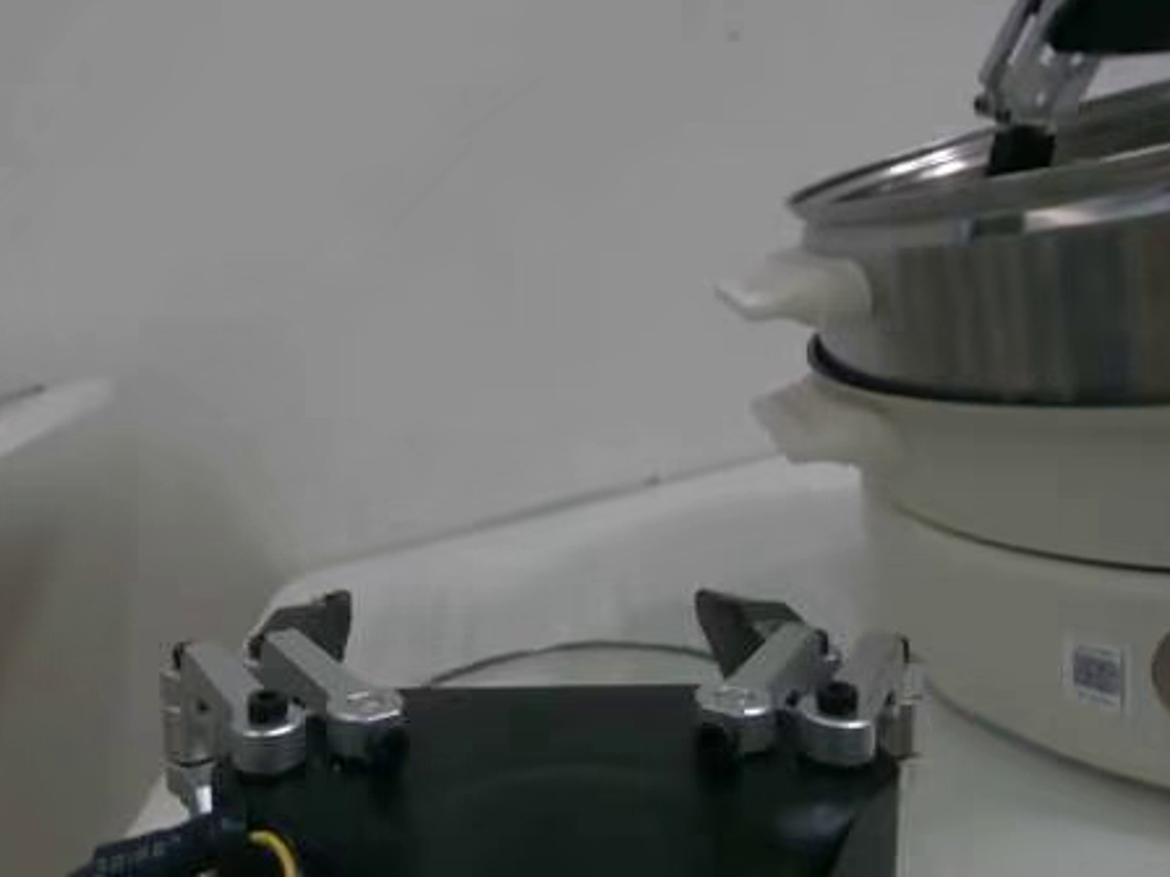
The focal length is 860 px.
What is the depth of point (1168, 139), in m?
0.412
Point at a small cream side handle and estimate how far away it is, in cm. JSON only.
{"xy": [805, 288], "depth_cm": 32.9}
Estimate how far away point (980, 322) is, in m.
0.278
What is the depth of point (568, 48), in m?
0.630
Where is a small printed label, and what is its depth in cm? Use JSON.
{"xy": [1095, 664], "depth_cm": 28.5}
